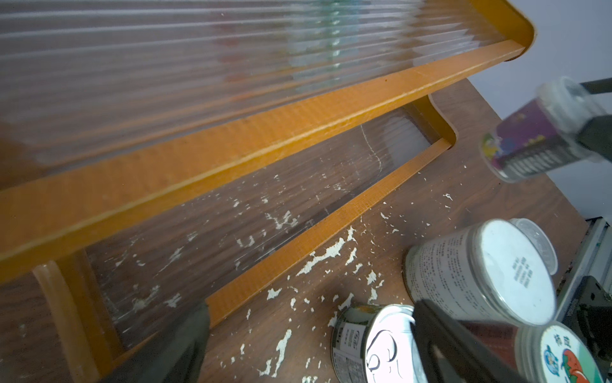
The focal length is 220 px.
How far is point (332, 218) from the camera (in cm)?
23.7
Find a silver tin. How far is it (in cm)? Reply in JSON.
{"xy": [375, 353], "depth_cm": 15.9}
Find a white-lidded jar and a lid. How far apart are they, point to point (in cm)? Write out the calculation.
White-lidded jar: pixel (479, 270), depth ≈ 18.3 cm
Lid: pixel (515, 273), depth ≈ 18.5 cm
Gap in the image plane ≈ 3.4 cm
Depth gap = 18.5 - 18.3 = 0.2 cm
Total distance = sqrt(gap in the image plane^2 + depth gap^2) = sqrt(3.4^2 + 0.2^2) = 3.4 cm
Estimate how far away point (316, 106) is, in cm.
10.3
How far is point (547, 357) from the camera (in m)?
0.174
